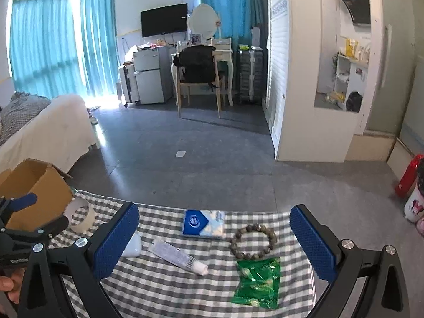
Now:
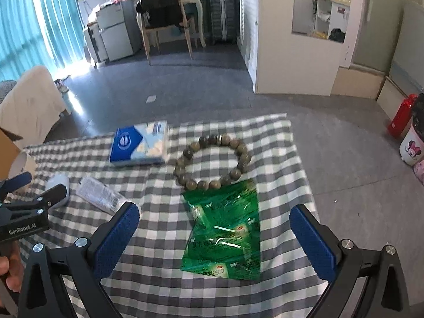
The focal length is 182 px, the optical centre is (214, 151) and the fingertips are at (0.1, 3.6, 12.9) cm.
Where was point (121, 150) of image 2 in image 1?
[192, 228]
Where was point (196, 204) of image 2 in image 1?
[245, 267]
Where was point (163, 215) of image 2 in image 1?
[222, 272]
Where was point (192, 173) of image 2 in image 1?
[240, 247]
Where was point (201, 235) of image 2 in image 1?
[247, 284]
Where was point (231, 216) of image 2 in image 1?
[264, 275]
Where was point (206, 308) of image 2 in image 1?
out of view
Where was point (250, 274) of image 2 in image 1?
[271, 305]
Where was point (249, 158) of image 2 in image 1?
[276, 240]
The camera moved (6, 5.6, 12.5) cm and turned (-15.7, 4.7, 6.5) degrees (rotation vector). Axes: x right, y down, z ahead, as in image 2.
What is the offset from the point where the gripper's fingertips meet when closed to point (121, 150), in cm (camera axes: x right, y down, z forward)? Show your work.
Same point in image 1: (192, 228)
Lens distortion: too large to triangulate
Depth ≈ 20.4 cm
Right of the camera ≈ -11.5 cm
Down from the camera ≈ -0.1 cm
Offset = (right, down, depth) - fingertips = (-11.5, -0.1, 20.4) - (0.1, 3.6, 12.9) = (-11.6, -3.7, 7.5) cm
Would closing now pinch that exact spot? no
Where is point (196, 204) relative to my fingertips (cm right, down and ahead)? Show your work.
Same point in image 1: (245, 267)
Lens distortion: too large to triangulate
Depth ≈ 15.9 cm
Right of the camera ≈ -1.6 cm
Down from the camera ≈ 4.8 cm
Offset = (right, down, depth) - fingertips = (-1.6, 4.8, 15.9) - (0.1, 3.6, 12.9) = (-1.7, 1.2, 3.0) cm
Would closing now pinch that exact spot? no
